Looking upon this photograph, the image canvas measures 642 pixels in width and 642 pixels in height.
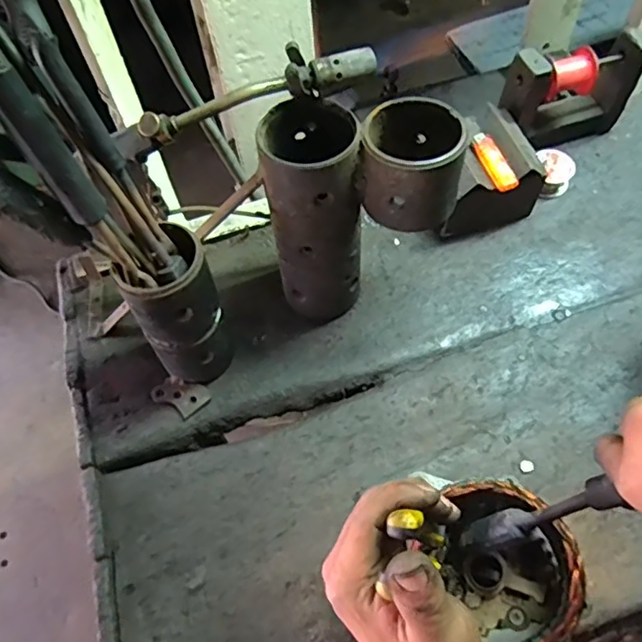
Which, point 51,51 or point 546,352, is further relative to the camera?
point 546,352

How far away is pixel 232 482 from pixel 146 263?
0.23m

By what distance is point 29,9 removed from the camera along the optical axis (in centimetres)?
38.2

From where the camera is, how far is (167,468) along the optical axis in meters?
0.58

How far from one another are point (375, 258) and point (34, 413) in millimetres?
1318

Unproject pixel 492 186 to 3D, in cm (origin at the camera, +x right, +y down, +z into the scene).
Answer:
(19.3, -15.2, 63.8)

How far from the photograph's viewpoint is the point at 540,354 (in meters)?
0.62

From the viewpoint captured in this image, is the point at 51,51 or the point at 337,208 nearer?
the point at 51,51

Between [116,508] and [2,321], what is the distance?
1459 millimetres

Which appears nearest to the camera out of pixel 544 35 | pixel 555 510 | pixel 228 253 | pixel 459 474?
pixel 555 510

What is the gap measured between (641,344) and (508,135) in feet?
0.91

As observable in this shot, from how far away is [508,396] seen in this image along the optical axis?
0.60m

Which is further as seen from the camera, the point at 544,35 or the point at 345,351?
the point at 544,35

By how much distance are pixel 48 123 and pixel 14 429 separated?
1449 millimetres

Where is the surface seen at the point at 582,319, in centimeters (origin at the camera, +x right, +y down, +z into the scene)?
(29.4, -0.2, 63.7)

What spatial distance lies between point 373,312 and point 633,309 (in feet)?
0.96

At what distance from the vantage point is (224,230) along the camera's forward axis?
70.6 cm

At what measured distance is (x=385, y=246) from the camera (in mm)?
702

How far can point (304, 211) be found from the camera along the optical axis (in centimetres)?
50.3

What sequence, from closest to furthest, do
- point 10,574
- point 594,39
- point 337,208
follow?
1. point 337,208
2. point 10,574
3. point 594,39

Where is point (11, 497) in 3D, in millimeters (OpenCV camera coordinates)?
(-806, 459, 1476)

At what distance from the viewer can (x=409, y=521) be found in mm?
314

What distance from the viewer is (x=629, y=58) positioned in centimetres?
68.1
